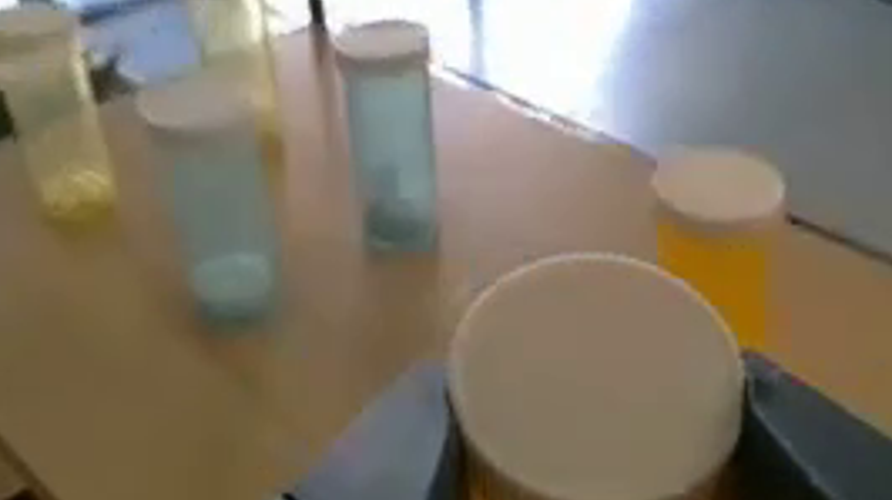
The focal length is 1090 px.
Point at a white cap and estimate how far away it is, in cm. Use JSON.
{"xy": [591, 357], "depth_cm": 9.3}
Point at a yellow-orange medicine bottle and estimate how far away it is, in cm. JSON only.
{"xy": [719, 189], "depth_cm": 21.4}
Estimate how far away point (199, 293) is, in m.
0.280
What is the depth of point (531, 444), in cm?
8.7
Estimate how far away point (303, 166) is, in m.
0.347
